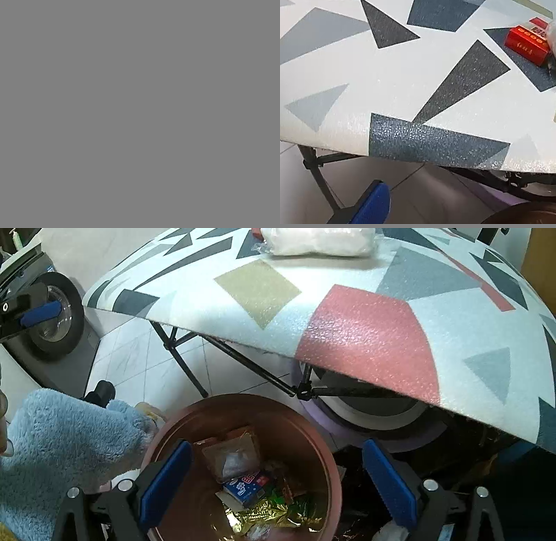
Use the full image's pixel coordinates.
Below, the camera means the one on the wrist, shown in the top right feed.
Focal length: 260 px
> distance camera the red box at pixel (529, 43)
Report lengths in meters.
~0.293 m
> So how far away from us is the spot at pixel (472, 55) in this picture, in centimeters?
~29.5 cm
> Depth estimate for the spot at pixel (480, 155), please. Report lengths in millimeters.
~210 mm
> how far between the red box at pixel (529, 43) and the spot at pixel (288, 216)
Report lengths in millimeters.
~694 mm
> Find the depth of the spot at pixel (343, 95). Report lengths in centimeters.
~23.2 cm
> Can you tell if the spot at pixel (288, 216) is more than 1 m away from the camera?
no
